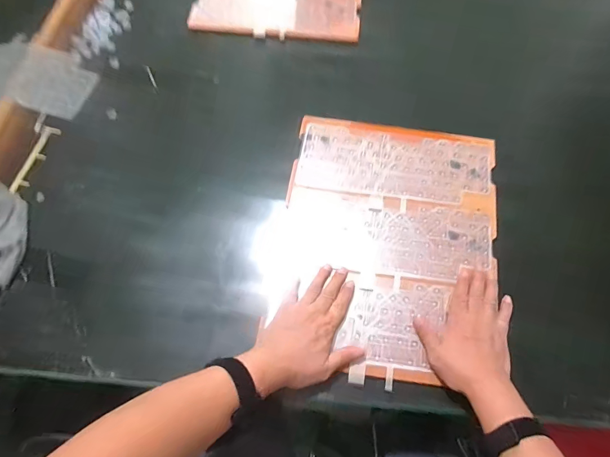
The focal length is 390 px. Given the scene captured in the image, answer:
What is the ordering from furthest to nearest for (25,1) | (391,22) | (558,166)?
(391,22) > (558,166) > (25,1)

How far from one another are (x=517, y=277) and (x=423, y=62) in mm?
711

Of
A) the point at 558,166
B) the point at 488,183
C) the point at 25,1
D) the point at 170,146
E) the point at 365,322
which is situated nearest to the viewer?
the point at 365,322

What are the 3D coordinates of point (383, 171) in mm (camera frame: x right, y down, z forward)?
(123, -88, 597)

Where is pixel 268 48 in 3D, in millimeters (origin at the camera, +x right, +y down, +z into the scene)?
(-64, -328, 722)

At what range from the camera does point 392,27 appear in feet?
3.732

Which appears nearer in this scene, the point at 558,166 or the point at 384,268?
the point at 384,268

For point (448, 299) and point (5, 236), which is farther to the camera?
point (5, 236)

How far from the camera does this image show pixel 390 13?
112.1 cm

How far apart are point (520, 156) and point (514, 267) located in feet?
1.093

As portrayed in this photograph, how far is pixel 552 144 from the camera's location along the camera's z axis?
1033mm

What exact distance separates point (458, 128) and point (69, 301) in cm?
110.1

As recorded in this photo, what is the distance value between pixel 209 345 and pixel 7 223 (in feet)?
1.131

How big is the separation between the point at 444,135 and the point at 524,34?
708mm

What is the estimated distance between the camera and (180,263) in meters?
0.591

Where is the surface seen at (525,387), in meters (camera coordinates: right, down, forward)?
(0.591, 0.425, 0.987)

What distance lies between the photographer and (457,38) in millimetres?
1129

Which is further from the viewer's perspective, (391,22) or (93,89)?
(391,22)

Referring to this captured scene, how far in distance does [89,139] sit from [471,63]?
1.032 meters

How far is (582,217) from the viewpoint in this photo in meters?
0.961

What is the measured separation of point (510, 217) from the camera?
3.693 feet

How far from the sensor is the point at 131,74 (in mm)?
702

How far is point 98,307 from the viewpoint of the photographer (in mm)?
565
